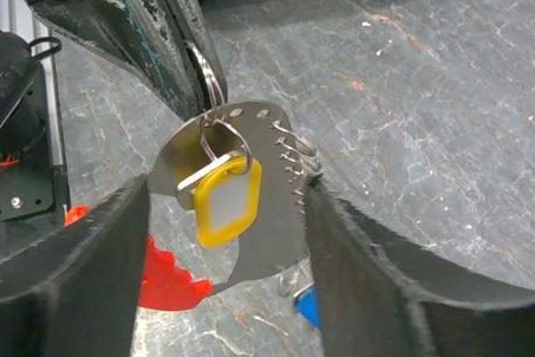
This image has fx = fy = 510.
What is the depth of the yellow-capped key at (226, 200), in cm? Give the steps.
True span: about 2.0 cm
Endpoints: (193, 200), (259, 200)
Span in the image = 259 - 193 = 66 px
Depth = focal length * true span / span in the image = 510 * 2.0 / 66 = 15.5 cm
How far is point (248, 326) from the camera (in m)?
0.45
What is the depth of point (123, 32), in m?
0.15
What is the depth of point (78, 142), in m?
0.55
